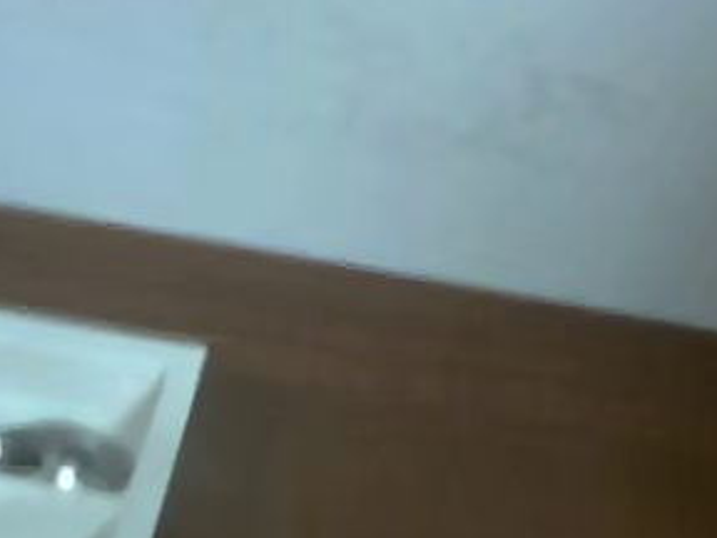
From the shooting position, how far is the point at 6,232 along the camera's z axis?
2.047ft

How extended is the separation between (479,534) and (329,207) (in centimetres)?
28.5

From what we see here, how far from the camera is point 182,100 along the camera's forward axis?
60.2 cm

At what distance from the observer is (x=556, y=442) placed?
0.555 meters

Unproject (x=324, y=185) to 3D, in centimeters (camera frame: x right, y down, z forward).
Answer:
(-2.7, -6.6, 63.9)

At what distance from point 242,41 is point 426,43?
0.430 feet

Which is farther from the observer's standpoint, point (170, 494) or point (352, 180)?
point (352, 180)

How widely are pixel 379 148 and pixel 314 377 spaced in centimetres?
18.3

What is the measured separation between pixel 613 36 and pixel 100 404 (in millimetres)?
423

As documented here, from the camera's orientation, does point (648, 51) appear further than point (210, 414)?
Yes

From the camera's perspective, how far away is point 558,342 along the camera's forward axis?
652mm

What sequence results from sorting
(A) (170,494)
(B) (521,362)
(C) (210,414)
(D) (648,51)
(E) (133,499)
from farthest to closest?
(B) (521,362), (D) (648,51), (C) (210,414), (A) (170,494), (E) (133,499)

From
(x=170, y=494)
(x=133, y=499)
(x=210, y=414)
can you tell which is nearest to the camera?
(x=133, y=499)

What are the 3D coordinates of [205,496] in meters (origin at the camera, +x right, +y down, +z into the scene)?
(-0.088, 0.130, 0.459)

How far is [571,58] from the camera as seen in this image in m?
0.579

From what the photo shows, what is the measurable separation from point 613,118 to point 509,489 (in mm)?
284

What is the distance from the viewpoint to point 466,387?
0.583m

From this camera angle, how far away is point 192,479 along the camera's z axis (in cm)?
46.7

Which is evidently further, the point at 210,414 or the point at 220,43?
the point at 220,43

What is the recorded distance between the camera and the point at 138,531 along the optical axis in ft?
1.229

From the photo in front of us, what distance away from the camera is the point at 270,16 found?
1.854 feet

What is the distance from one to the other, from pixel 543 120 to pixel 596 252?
0.129m

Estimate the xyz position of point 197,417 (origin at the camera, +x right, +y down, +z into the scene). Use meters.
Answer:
(-0.102, 0.094, 0.508)
